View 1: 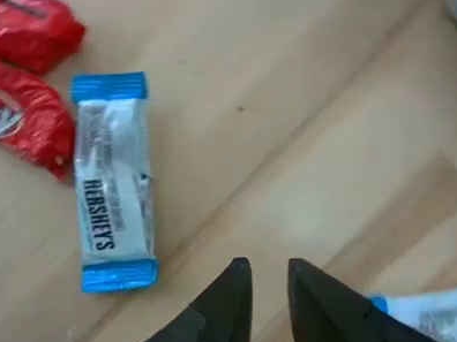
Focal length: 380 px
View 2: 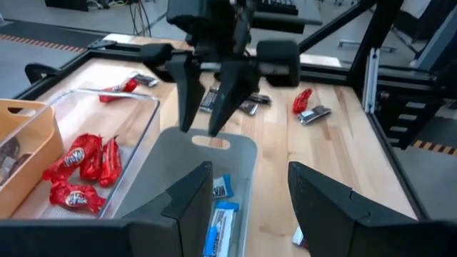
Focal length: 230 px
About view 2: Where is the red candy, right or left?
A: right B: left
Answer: B
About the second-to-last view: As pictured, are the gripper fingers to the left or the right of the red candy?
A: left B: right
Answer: B
